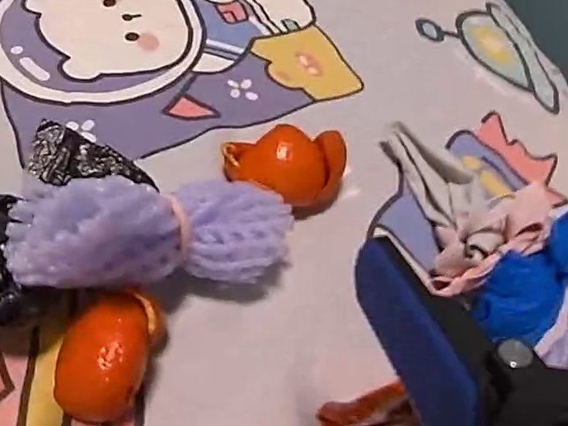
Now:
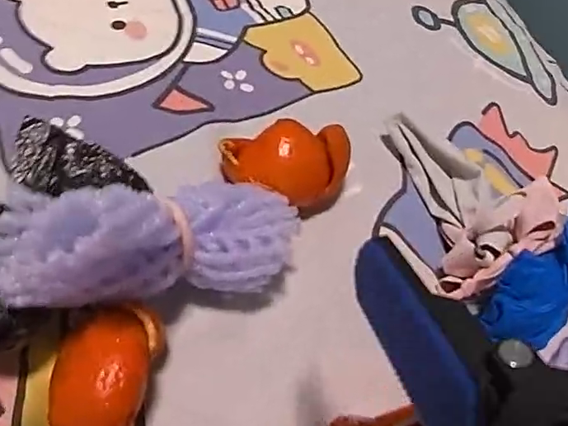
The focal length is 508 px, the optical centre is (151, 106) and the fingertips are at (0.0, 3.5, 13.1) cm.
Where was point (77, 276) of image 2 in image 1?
[81, 258]
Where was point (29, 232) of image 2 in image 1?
[39, 217]
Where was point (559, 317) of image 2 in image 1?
[547, 316]
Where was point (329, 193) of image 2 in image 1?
[326, 195]
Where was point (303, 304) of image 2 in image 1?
[299, 301]
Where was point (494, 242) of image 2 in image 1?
[482, 242]
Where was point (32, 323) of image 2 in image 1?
[43, 303]
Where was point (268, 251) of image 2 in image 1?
[262, 244]
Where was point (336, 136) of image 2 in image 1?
[333, 141]
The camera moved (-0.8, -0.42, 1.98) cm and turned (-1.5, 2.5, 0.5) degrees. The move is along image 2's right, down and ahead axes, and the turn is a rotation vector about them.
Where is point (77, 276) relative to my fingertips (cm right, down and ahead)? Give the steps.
Same point in image 1: (81, 258)
Lens distortion: small
Without the rotation = (81, 258) rotated by (1.5, -2.5, -0.5) degrees = (60, 245)
Parallax in y = 245 - 276 = -31 px
Pixels from centre = 245 - 106 = 139 px
Depth = (focal length · move down - pixels from centre · move ahead) / parallax = (508 · (-0.42) - 139 · 1.98) / (-31) = (-213.36 - 275.22) / (-31) = -488.58 / (-31) = 15.8 cm
Right of the camera ≈ -2.4 cm
Down from the camera ≈ 5.5 cm
From the fingertips = (right, down, depth) - fingertips = (-2.4, 5.5, 15.8) - (0.0, 3.5, 13.1) = (-2.4, 2.0, 2.7) cm
Between the fingers? no
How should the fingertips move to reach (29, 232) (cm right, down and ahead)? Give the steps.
Same point in image 1: (39, 217)
Lens distortion: small
Without the rotation = (39, 217) rotated by (1.5, -2.5, -0.5) degrees = (17, 205)
Parallax in y = 205 - 232 = -27 px
Pixels from centre = 205 - 106 = 99 px
Depth = (focal length · move down - pixels from centre · move ahead) / parallax = (508 · (-0.42) - 99 · 1.98) / (-27) = (-213.36 - 196.02) / (-27) = -409.38 / (-27) = 15.2 cm
Right of the camera ≈ -3.8 cm
Down from the camera ≈ 3.9 cm
From the fingertips = (right, down, depth) - fingertips = (-3.8, 3.9, 15.2) - (0.0, 3.5, 13.1) = (-3.8, 0.4, 2.1) cm
Between the fingers? no
